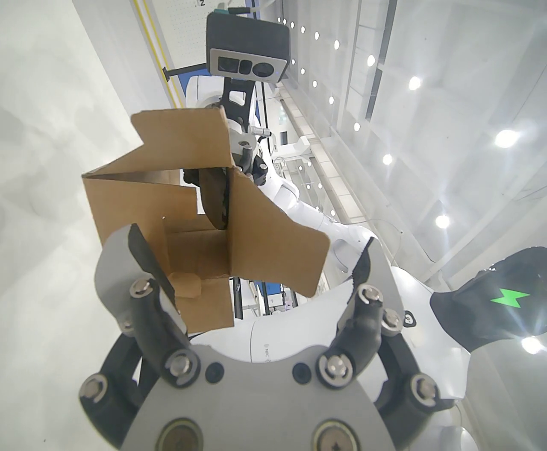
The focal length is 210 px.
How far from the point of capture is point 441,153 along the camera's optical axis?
312.9 cm

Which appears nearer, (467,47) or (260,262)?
(260,262)

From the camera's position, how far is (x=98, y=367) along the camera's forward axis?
0.281 metres

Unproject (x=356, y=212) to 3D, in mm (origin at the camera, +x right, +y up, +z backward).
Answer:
(2504, 433, -5339)

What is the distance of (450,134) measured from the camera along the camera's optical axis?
291.3 cm

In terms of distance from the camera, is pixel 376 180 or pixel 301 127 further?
pixel 301 127

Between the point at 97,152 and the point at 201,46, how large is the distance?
2744 millimetres

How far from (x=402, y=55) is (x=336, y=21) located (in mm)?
2211

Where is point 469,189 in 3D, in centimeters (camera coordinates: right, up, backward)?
(310.8, 59.9, -286.7)

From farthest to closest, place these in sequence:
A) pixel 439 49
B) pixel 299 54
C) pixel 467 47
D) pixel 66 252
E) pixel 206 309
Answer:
1. pixel 299 54
2. pixel 439 49
3. pixel 467 47
4. pixel 66 252
5. pixel 206 309

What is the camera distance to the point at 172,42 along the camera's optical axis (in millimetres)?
2190

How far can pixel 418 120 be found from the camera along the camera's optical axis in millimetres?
3364

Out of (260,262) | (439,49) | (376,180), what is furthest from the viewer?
(376,180)

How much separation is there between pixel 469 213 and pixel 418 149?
1375 millimetres

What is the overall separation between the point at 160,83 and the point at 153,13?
69.0cm

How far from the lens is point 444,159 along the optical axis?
3.114 metres

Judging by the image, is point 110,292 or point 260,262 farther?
point 260,262

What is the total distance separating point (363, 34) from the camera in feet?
12.871

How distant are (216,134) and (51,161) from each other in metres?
0.322

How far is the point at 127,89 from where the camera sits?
1.590 metres

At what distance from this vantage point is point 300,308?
0.535 m

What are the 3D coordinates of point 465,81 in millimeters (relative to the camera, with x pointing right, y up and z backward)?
(2803, 2032, -2505)

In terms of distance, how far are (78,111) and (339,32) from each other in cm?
634.0
